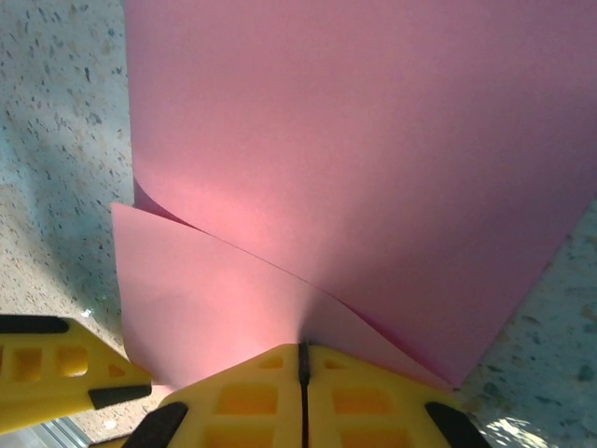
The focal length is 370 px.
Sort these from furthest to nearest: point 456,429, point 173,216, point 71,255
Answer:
1. point 71,255
2. point 173,216
3. point 456,429

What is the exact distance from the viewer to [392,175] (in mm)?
64

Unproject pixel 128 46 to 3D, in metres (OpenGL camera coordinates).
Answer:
(-0.041, 0.043, -0.086)

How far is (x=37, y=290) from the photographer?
18.4 cm

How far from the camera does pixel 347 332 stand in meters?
0.083

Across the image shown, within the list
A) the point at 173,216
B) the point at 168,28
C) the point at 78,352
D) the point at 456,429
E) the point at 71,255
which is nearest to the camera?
the point at 456,429

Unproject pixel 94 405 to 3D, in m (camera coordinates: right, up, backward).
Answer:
(-0.070, -0.060, -0.122)

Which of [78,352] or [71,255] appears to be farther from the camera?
[71,255]

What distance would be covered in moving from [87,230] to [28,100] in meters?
0.046

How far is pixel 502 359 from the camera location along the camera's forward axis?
6.6cm

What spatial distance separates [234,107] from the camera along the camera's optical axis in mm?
76

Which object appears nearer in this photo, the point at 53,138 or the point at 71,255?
the point at 53,138

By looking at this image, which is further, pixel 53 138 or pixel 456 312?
pixel 53 138

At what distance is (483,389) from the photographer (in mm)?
70

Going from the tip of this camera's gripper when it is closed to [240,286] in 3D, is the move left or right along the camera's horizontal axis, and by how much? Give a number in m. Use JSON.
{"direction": "left", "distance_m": 0.017}

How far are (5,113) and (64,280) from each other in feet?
0.234

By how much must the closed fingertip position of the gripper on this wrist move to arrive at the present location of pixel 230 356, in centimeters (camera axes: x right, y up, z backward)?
(-2.3, -0.5, -2.0)

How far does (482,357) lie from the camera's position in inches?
2.66

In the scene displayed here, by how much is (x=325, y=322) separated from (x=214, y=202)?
4.0 cm

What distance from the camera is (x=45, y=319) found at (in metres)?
0.122

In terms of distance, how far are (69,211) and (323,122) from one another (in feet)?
0.365

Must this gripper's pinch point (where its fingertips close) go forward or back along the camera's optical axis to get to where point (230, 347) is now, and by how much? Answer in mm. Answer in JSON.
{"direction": "forward", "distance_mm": 18}

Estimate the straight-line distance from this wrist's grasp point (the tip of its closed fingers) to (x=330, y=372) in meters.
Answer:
0.021

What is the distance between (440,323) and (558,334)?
0.73 inches

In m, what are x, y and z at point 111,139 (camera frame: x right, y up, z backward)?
(-0.053, 0.025, -0.103)

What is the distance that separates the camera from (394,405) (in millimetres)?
63
